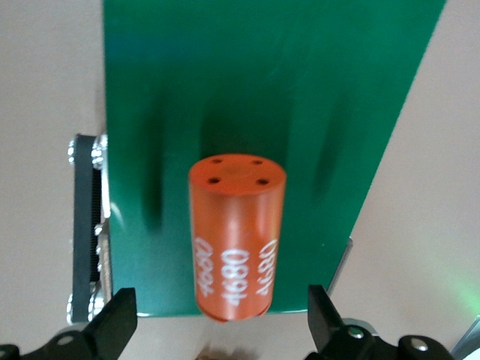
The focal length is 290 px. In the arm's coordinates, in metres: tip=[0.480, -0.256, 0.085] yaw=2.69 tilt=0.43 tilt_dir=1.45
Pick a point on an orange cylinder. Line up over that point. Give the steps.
Orange cylinder: at (237, 189)
Where the gripper would land: (220, 262)
Error right in the picture ~ 0.007 m
Error up in the picture ~ 0.075 m
Picture right, in the arm's axes = (cos(yaw), sin(yaw)) = (cos(2.69), sin(2.69)) = (-0.900, 0.436)
Picture up, in the arm's axes = (-sin(yaw), cos(yaw)) = (-0.436, -0.900)
Move = error right * picture right + error up * picture up = 0.007 * (-0.900, 0.436) + 0.075 * (-0.436, -0.900) = (-0.039, -0.064) m
Target = tip + move = (0.480, -0.256) + (-0.039, -0.064) = (0.441, -0.320) m
Length of the move = sqrt((-0.039)**2 + (-0.064)**2) = 0.075 m
Lined up before the move (within 0.02 m)? 0.075 >= 0.02, so no
